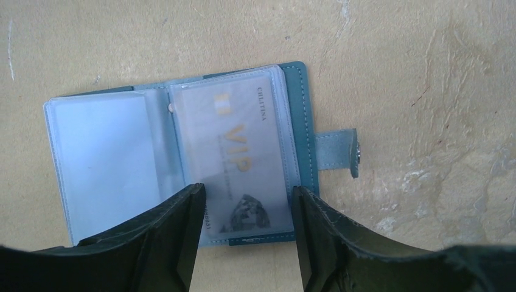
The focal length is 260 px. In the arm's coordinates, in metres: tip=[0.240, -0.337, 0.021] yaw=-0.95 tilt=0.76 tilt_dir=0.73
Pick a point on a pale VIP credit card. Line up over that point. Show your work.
Pale VIP credit card: pixel (224, 107)
Going straight down, the gripper lands at: (250, 187)
Gap right in the image ≈ -0.014 m
Gap up in the image ≈ 0.047 m
Image right, in the arm's axes = (cos(yaw), sin(yaw)) = (cos(-0.95), sin(-0.95)) = (0.582, -0.813)
Image up, in the arm's axes = (-sin(yaw), cos(yaw)) = (0.813, 0.582)
Move = gap right * image right + gap up * image up = -0.014 * (0.582, -0.813) + 0.047 * (0.813, 0.582) = (0.030, 0.039) m
Goal = tip + move = (0.240, -0.337) + (0.030, 0.039) = (0.270, -0.298) m
Distance to move = sqrt(0.030^2 + 0.039^2) = 0.049 m
Already lined up (within 0.02 m)? 0.049 >= 0.02, so no
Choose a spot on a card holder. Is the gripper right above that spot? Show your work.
Card holder: pixel (133, 149)
Going straight down, the gripper lands at: (250, 187)
Gap right in the image ≈ -0.070 m
Gap up in the image ≈ 0.022 m
Image right, in the arm's axes = (cos(yaw), sin(yaw)) = (cos(-0.95), sin(-0.95)) = (0.582, -0.813)
Image up, in the arm's axes = (-sin(yaw), cos(yaw)) = (0.813, 0.582)
Move = gap right * image right + gap up * image up = -0.070 * (0.582, -0.813) + 0.022 * (0.813, 0.582) = (-0.023, 0.070) m
Goal = tip + move = (0.240, -0.337) + (-0.023, 0.070) = (0.217, -0.267) m
Distance to move = sqrt((-0.023)^2 + 0.070^2) = 0.074 m
Lined up (within 0.02 m)? 0.074 >= 0.02, so no
